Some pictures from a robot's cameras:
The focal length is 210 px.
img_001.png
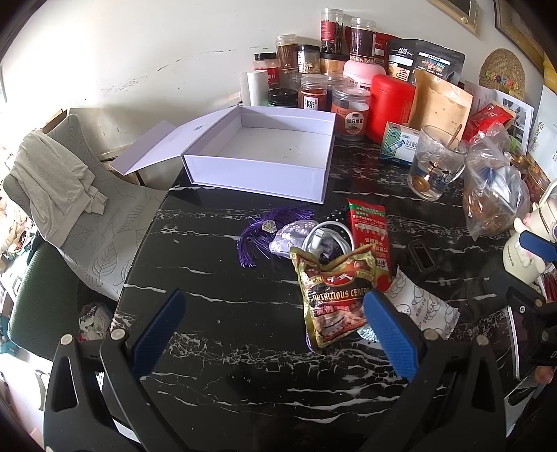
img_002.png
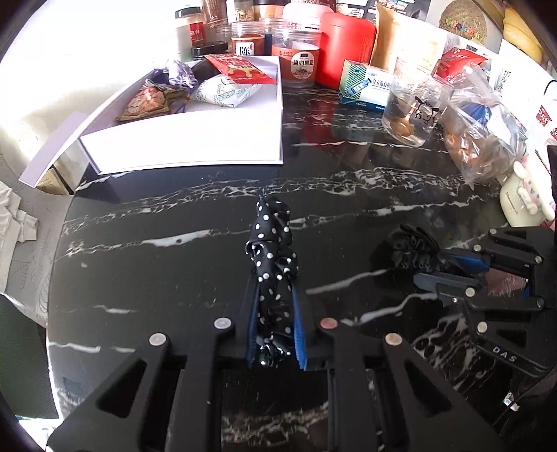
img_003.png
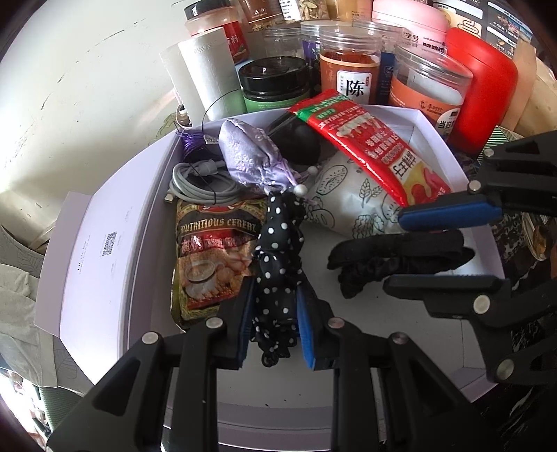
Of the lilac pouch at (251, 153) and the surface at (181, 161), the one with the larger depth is the surface at (181, 161).
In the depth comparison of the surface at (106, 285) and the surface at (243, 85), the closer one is the surface at (106, 285).
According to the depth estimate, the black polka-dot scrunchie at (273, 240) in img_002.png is 0.124 metres from the camera.
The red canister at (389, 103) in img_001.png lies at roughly 0.340 metres from the camera.
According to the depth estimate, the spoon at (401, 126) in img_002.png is 0.228 metres from the camera.
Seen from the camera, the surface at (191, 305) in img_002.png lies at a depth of 0.128 metres.
